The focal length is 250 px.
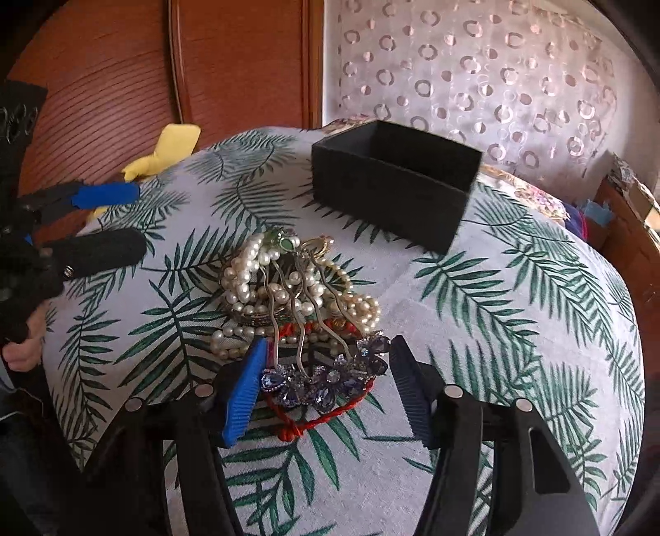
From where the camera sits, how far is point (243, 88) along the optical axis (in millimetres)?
793

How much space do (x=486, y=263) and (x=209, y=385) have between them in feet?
0.67

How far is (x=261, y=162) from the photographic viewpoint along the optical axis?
296mm

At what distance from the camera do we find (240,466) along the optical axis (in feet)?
0.30

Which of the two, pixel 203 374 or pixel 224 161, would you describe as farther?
pixel 224 161

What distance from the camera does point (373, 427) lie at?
107 mm

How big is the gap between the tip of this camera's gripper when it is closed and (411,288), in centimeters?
7.0

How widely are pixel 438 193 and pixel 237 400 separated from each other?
16.2 centimetres

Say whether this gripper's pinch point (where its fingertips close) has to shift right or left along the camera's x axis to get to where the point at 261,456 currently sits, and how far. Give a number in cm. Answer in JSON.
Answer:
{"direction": "left", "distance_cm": 3.3}

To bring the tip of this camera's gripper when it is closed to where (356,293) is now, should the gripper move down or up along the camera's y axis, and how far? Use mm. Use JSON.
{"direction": "up", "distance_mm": 27}

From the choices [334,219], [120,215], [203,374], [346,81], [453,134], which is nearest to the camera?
[203,374]

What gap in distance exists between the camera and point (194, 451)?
0.05 m

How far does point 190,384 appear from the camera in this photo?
0.12 metres

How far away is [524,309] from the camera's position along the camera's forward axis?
0.15m

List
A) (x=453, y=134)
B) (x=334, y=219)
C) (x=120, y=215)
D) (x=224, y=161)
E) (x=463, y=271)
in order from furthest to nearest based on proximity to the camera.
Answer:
(x=453, y=134) > (x=224, y=161) > (x=120, y=215) > (x=334, y=219) > (x=463, y=271)

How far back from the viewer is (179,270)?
0.569ft

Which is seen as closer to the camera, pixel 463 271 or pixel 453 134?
pixel 463 271

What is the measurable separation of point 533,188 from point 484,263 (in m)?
1.28

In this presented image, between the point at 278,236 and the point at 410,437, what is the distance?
0.14 m

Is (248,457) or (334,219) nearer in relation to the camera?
(248,457)

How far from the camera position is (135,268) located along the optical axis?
0.17m

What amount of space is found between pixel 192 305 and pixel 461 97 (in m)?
2.10

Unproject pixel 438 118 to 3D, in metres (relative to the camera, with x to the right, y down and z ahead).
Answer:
(0.853, -1.243, 1.567)

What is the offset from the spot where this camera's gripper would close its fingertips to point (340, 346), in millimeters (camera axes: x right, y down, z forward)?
(5, 0, 1)

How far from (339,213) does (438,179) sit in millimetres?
125

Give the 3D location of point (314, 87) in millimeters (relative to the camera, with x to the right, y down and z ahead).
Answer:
(-80, -1050, 1109)

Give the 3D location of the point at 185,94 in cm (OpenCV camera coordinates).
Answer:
(-49.3, -63.3, 59.7)
